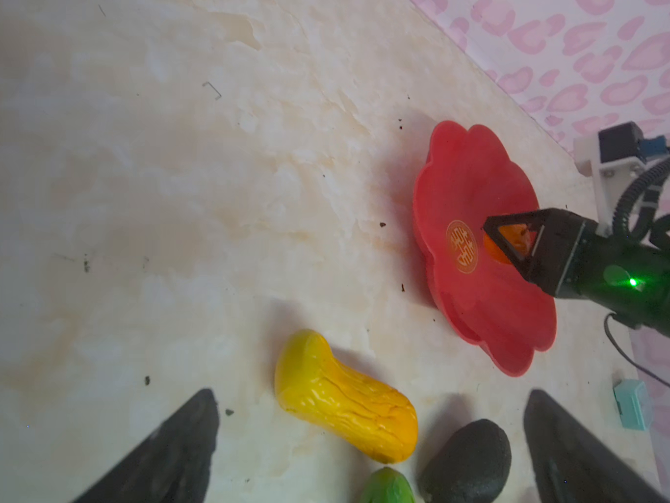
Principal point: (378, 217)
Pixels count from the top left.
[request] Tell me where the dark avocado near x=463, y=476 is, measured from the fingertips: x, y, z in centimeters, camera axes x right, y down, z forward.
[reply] [7.4, 13.5, 16.0]
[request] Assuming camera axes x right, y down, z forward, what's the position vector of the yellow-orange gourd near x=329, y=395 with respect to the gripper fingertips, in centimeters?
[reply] [-2.3, 4.7, 10.3]
